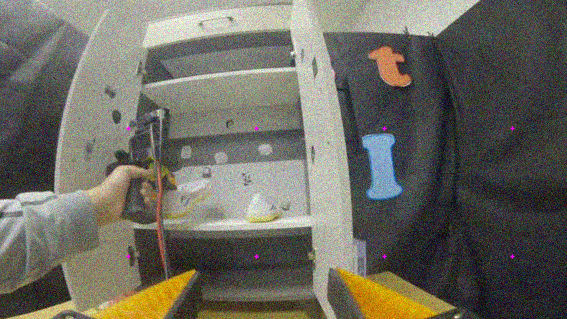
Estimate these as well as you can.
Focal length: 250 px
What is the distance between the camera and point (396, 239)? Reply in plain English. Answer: That's 94.0 cm.
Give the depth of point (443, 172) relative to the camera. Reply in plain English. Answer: Point (443, 172) sits about 98.2 cm away.
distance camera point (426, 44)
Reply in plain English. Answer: Roughly 109.9 cm from the viewpoint.
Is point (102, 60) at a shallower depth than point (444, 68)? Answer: yes
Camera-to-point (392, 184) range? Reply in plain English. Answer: Roughly 97.5 cm from the viewpoint.
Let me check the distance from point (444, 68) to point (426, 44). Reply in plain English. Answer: It comes to 19.9 cm.
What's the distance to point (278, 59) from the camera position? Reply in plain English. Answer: About 78.5 cm from the camera.
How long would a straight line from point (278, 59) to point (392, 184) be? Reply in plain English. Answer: About 72.0 cm apart.
